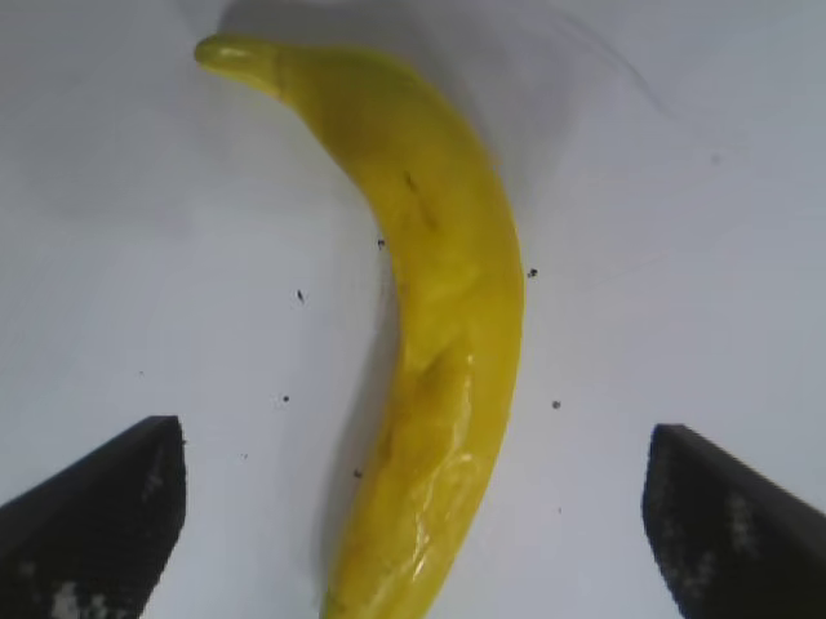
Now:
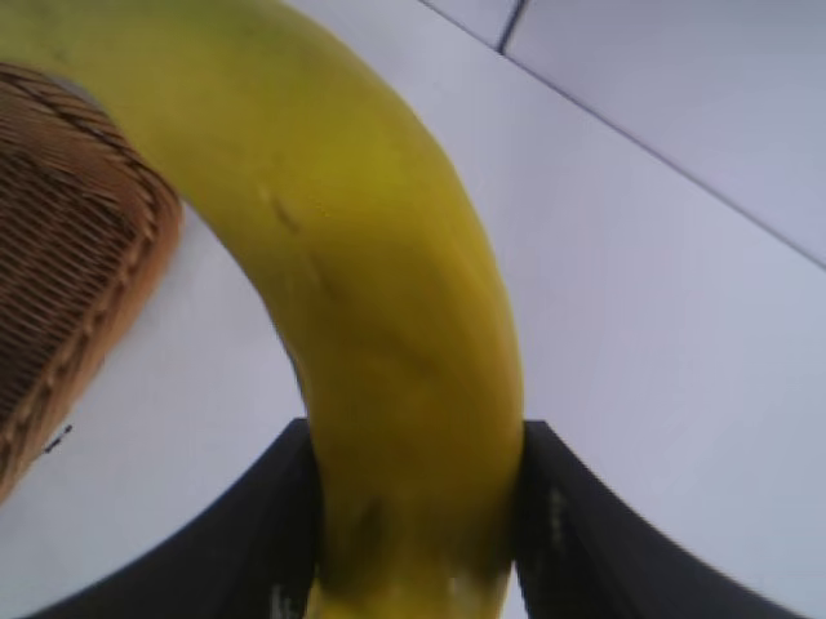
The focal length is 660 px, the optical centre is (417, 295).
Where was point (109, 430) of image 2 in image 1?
out of view
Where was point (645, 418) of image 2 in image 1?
out of view
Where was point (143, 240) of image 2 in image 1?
out of view
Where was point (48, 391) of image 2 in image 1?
out of view
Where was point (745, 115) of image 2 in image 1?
out of view
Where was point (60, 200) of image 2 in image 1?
out of view
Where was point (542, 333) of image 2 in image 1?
out of view
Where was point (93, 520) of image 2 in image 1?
out of view
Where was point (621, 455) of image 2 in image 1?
[740, 97]
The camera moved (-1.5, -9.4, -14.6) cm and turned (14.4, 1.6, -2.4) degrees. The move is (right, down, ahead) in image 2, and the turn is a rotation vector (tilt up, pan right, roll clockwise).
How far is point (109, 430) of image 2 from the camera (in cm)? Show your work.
Same point in image 1: out of view, so can't triangulate
Depth by eye: about 34.0 cm
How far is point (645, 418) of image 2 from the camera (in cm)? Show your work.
Same point in image 1: out of view, so can't triangulate
Depth by eye: about 37.5 cm
